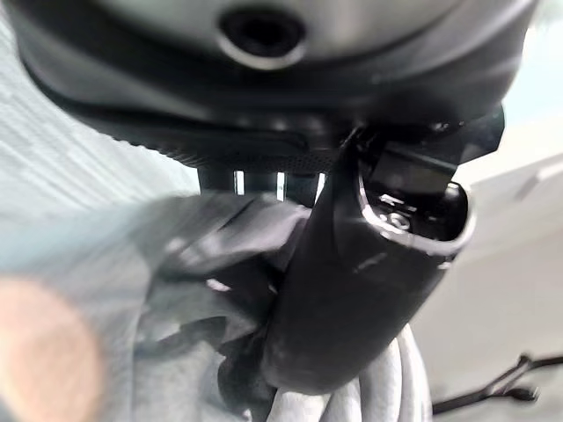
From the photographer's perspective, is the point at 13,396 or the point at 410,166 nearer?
the point at 410,166

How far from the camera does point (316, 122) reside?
60mm

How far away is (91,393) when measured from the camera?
0.336 feet

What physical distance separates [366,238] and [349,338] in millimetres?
34

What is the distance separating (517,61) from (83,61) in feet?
0.254

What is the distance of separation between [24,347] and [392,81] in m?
0.157

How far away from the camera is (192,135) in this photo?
0.065 metres

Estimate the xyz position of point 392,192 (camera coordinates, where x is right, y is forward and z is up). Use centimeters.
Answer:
(2.5, 6.8, 0.7)

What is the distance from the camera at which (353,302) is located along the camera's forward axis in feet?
0.236

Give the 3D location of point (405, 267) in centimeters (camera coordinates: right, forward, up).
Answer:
(2.6, 6.3, -1.1)

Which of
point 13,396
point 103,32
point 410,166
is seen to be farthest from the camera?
point 13,396

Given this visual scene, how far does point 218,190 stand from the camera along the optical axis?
103 millimetres

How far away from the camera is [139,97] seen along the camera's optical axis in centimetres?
5.3

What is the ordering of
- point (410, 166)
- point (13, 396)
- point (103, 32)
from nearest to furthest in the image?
point (103, 32) < point (410, 166) < point (13, 396)

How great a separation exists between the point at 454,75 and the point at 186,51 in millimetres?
47

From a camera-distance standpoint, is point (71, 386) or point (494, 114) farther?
point (71, 386)

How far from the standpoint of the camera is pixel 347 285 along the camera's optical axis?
0.228 feet

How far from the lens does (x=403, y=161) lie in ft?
0.205

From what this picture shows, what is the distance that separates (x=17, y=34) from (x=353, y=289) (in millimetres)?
83

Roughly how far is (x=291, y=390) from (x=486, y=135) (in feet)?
0.314

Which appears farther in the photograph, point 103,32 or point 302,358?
point 302,358

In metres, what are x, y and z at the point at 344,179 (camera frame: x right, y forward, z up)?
(0.012, 0.064, 0.010)

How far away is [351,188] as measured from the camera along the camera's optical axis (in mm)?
62
